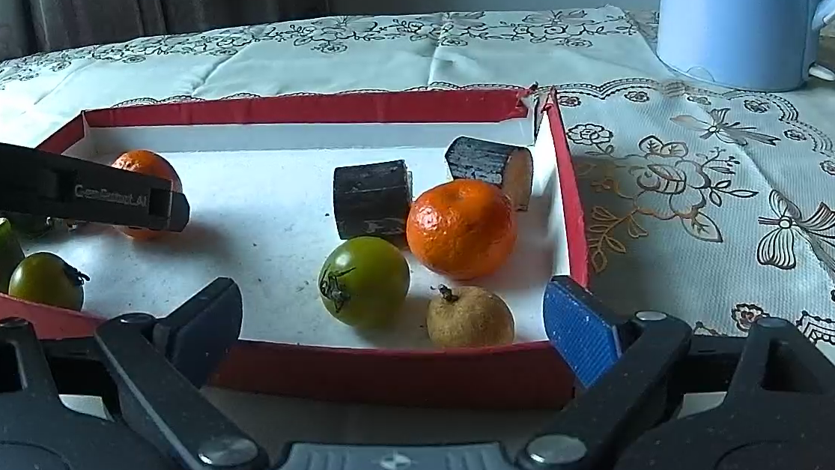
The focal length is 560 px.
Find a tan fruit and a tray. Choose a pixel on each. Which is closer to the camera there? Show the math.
Tan fruit: pixel (463, 317), depth: about 17.6 cm
Tray: pixel (254, 162), depth: about 33.0 cm
Compare the depths: 17.6 < 33.0
Closer: tan fruit
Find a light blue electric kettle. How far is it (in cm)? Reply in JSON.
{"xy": [745, 10], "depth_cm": 36.4}
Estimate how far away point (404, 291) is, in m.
0.201
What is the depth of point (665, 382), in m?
0.075
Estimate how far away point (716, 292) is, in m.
0.201
